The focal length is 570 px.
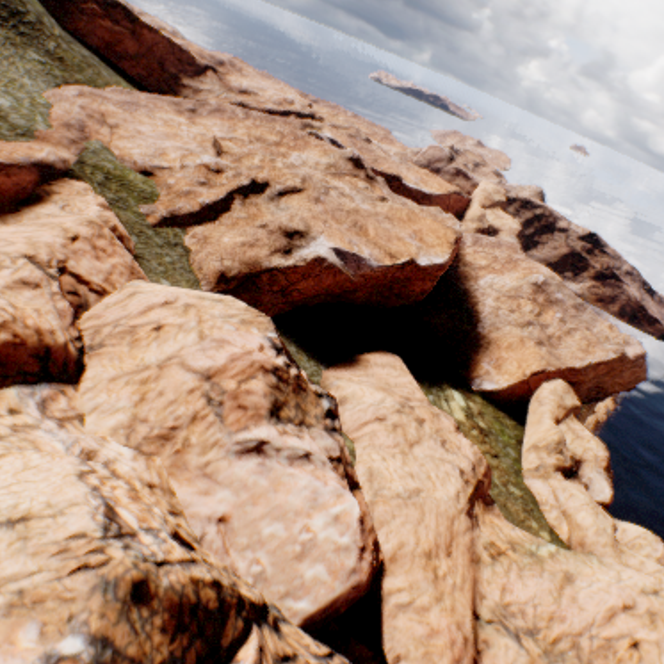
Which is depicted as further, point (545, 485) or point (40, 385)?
point (545, 485)

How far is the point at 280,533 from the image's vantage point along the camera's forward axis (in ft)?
71.3

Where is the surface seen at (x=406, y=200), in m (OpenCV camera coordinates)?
(10.05, -17.57, 73.44)

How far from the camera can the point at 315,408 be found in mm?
26676

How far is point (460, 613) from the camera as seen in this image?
2581 centimetres

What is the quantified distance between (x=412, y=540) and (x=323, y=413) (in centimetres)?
719

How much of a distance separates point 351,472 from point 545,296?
1799 inches

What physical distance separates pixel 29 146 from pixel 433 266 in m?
31.9

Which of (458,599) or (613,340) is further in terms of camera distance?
(613,340)

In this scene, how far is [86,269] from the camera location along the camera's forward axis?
95.3 ft

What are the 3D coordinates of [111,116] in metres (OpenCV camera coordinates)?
(-19.16, -18.99, 49.68)

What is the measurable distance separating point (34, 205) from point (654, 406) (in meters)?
67.4

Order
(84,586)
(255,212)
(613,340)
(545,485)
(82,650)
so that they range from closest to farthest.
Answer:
(82,650) → (84,586) → (545,485) → (255,212) → (613,340)

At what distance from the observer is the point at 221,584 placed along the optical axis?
15.6 m

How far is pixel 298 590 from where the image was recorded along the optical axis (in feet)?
68.9

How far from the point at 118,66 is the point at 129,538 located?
68.9 metres

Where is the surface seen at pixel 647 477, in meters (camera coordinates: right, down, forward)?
(30.22, 13.78, 53.98)

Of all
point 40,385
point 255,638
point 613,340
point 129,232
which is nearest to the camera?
point 255,638

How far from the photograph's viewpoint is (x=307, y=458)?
2343cm

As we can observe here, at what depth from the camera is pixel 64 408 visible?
74.6ft

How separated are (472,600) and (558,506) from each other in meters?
18.1

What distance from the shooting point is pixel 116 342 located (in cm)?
2595

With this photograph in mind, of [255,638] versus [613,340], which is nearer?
[255,638]
